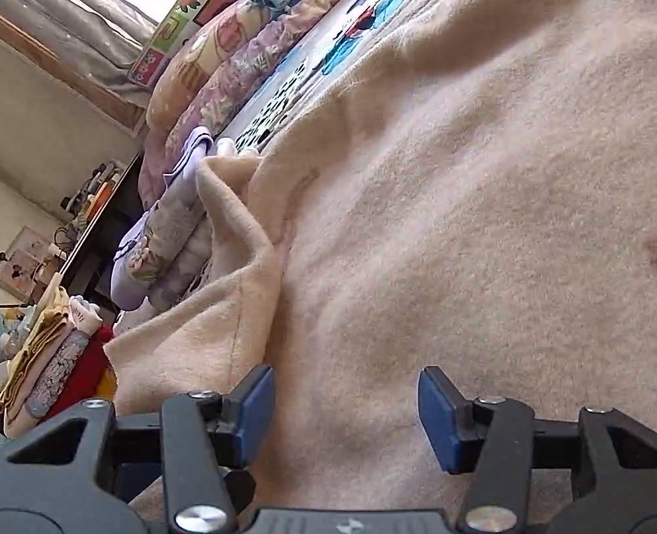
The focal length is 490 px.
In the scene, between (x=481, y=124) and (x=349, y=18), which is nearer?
(x=481, y=124)

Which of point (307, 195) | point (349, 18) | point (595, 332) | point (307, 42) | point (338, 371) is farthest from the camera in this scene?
point (307, 42)

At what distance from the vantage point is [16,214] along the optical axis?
82.61 inches

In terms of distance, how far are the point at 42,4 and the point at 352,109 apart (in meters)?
1.788

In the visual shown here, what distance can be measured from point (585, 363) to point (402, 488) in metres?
0.073

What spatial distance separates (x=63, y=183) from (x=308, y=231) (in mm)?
2235

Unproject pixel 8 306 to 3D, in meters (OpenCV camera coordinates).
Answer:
(-1.305, 0.166, 1.704)

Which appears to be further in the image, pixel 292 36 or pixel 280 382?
pixel 292 36

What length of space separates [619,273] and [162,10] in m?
1.910

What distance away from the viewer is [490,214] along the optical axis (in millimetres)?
193

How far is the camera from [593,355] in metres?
0.125

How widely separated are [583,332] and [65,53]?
6.636 ft

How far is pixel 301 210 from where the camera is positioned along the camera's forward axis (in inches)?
15.02

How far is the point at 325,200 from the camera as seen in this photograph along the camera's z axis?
1.167 feet

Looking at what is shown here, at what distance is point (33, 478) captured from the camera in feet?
0.190

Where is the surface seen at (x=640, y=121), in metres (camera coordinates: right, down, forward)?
(0.114, -0.053, 0.149)

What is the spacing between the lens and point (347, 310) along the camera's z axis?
0.781ft

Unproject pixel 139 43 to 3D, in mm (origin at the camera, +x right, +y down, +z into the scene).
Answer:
(-725, -846, 1645)

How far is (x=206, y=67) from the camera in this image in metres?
1.368

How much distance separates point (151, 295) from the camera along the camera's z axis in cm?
61.3

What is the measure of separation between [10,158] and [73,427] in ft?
8.429

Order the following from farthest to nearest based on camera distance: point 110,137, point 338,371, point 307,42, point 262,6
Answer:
1. point 110,137
2. point 262,6
3. point 307,42
4. point 338,371

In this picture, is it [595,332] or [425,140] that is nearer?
[595,332]
